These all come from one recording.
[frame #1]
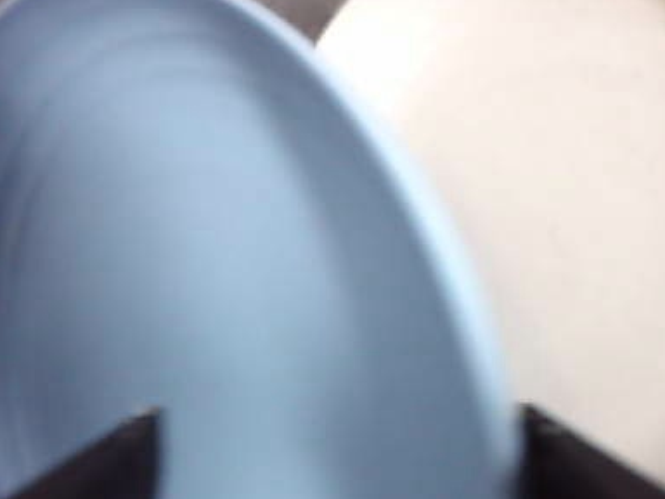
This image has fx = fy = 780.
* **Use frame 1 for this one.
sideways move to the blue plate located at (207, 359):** Left by 2.9 centimetres
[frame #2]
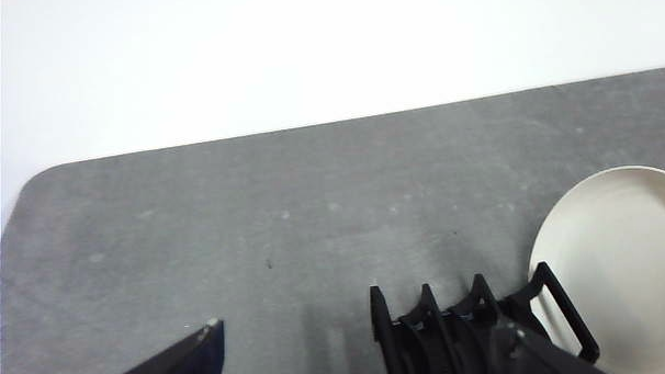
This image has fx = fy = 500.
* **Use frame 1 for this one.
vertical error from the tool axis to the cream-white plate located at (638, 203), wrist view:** Up by 1.2 centimetres
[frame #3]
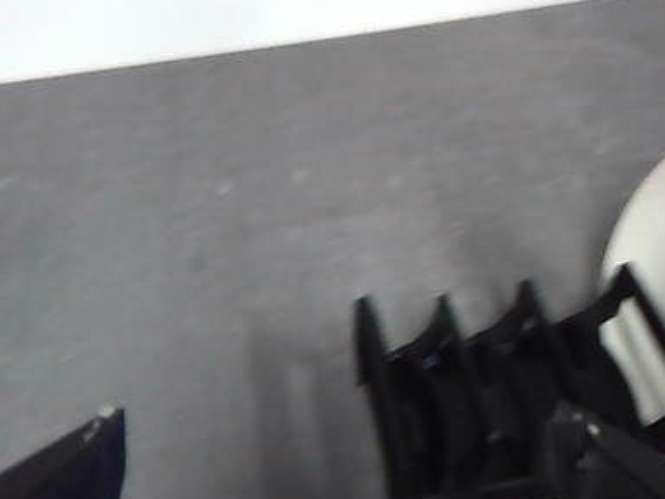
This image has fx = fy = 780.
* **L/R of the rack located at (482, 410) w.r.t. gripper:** Right
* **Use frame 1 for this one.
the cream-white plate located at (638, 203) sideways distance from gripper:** Right by 8.5 centimetres
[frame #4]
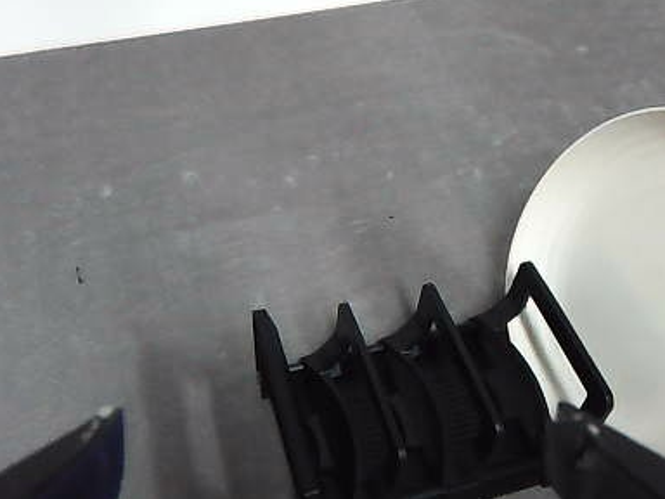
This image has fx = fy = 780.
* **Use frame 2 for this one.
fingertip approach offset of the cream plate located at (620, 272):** 31.0 centimetres
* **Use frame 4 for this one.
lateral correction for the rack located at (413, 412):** Right
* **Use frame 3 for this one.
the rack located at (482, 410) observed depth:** 48.8 centimetres
